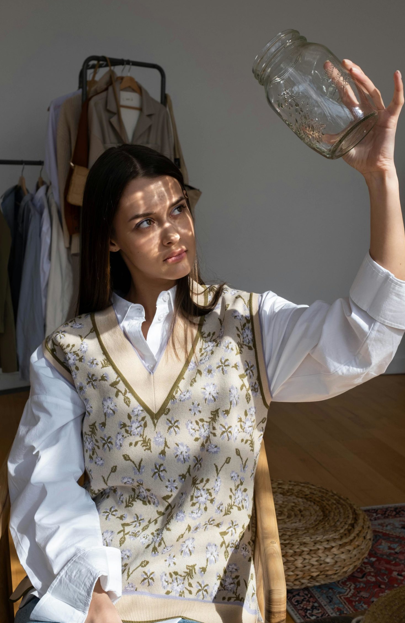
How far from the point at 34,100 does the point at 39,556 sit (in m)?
3.47

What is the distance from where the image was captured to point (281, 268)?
15.2 ft

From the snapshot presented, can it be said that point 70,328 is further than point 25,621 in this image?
Yes

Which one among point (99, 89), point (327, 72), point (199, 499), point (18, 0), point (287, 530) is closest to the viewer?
point (327, 72)

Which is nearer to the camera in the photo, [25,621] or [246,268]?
[25,621]

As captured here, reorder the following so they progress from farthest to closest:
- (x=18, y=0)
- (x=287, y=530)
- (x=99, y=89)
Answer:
(x=18, y=0)
(x=99, y=89)
(x=287, y=530)

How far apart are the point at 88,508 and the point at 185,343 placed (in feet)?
1.18

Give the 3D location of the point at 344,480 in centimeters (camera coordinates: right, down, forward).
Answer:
(62, 74, 281)

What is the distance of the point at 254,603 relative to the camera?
1180mm

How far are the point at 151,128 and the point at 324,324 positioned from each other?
225 cm

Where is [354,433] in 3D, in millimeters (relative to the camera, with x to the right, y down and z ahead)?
(806, 647, 3401)

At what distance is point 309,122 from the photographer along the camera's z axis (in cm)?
102

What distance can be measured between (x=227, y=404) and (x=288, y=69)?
595 mm

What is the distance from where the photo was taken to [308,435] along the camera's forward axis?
3.39m

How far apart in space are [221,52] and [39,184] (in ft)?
5.22

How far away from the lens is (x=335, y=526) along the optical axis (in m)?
2.16

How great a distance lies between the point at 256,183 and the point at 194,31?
1055mm

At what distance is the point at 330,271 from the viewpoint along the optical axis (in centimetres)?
470

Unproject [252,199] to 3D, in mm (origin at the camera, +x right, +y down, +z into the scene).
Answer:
(345, -778, 4493)

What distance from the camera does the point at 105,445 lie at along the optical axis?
1217 mm

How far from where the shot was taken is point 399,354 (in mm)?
4768

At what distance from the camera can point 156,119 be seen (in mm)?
3123

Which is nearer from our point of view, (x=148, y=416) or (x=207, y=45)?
(x=148, y=416)
